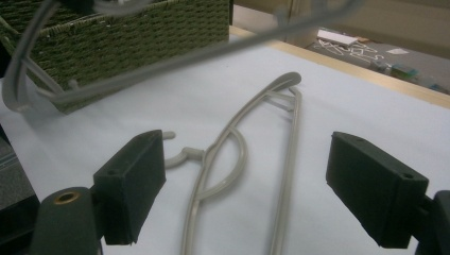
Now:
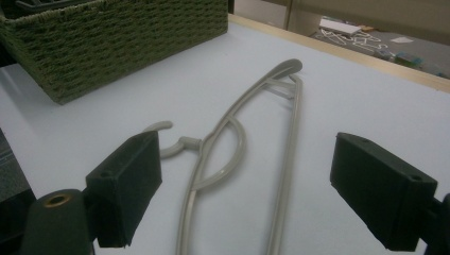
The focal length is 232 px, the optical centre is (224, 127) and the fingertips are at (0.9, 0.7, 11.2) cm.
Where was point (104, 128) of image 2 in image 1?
[108, 137]
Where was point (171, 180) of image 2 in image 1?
[174, 190]
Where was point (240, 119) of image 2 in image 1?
[241, 130]
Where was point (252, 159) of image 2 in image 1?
[253, 170]
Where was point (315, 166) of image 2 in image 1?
[314, 176]
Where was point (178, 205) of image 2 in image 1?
[182, 215]
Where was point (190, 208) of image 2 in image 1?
[194, 216]
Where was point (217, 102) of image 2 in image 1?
[218, 113]
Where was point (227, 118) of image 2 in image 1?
[229, 129]
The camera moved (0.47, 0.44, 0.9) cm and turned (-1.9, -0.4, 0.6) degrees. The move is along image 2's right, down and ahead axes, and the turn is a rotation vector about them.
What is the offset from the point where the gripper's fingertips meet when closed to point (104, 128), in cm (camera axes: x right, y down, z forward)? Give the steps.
Same point in image 1: (108, 137)
Lens distortion: small
Corrected for the turn = (108, 137) rotated by (1.9, 0.4, -0.6) degrees = (110, 130)
Parallax in x = 110 - 104 = 6 px, too small to triangulate
Depth ≈ 30.8 cm
Right of the camera ≈ -16.1 cm
Down from the camera ≈ 0.1 cm
From the fingertips = (right, down, depth) - fingertips = (-16.1, 0.1, 30.8) - (0.9, 0.7, 11.2) = (-17.0, -0.6, 19.6) cm
Would closing now pinch that exact spot? no
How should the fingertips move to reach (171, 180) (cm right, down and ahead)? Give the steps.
Same point in image 1: (174, 190)
Lens distortion: small
Corrected for the turn = (174, 190) rotated by (1.9, 0.4, -0.6) degrees = (177, 182)
Parallax in x = 177 - 171 = 6 px, too small to triangulate
Depth ≈ 25.0 cm
Right of the camera = (x - centre x) * depth / focal length = (171 - 224) * 25.0 / 232 = -5.7 cm
Down from the camera = (y - centre y) * depth / focal length = (180 - 127) * 25.0 / 232 = 5.7 cm
From the fingertips = (right, down, depth) - fingertips = (-5.7, 5.7, 25.0) - (0.9, 0.7, 11.2) = (-6.6, 5.0, 13.8) cm
Would closing now pinch that exact spot? no
